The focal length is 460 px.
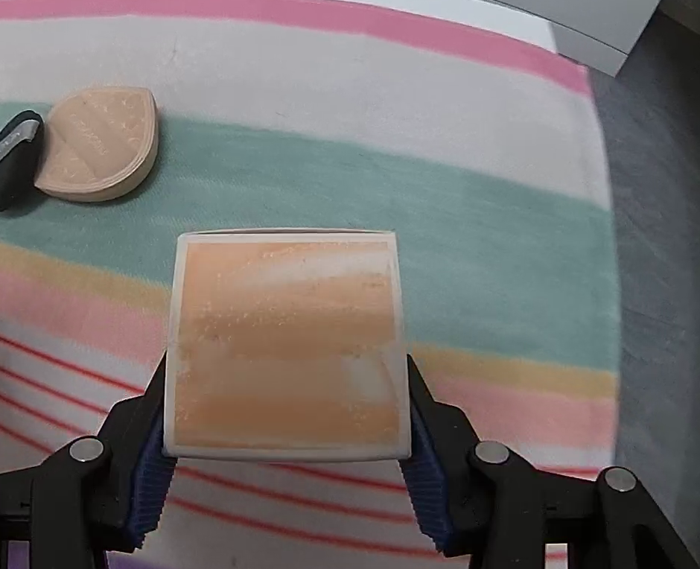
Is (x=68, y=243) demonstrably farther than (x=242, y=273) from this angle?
Yes

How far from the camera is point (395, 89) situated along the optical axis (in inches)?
8.67

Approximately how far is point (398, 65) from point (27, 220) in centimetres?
20.6

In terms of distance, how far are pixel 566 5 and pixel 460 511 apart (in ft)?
3.509

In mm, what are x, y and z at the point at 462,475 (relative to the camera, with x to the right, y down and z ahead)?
(21, 35, 77)

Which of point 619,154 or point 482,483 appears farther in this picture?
point 619,154

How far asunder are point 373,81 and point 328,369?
17.8 cm

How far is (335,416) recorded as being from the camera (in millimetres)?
89

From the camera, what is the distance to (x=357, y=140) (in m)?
0.206

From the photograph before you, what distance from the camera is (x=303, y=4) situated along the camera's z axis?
0.240 metres

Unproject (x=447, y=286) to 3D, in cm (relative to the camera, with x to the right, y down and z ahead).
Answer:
(4.0, 0.1, 18.5)

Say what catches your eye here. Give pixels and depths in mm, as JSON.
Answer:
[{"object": "orange box", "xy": [287, 345], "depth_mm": 92}, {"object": "dark grey floor strip", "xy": [677, 223], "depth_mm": 792}]

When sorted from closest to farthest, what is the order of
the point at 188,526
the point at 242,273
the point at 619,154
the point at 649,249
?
the point at 242,273
the point at 188,526
the point at 649,249
the point at 619,154

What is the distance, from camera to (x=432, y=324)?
17.9 centimetres

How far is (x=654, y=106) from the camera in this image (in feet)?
2.991

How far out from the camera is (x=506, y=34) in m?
0.248

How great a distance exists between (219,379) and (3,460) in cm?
13.5

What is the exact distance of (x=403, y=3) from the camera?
0.248 m
